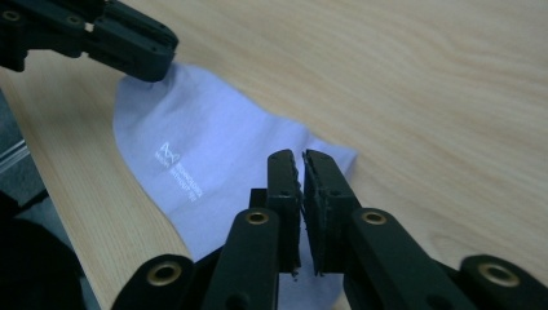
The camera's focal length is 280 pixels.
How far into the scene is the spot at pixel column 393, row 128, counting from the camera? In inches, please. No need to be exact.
Roughly 6in.

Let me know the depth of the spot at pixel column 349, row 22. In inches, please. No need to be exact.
Close to 8in.

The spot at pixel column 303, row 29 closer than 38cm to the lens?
Yes.

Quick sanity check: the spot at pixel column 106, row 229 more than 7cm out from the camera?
Yes.

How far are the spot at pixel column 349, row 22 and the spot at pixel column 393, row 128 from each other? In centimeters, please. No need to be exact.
Roughly 10cm in a straight line.

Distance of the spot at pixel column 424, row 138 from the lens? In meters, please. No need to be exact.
About 0.15m from the camera.

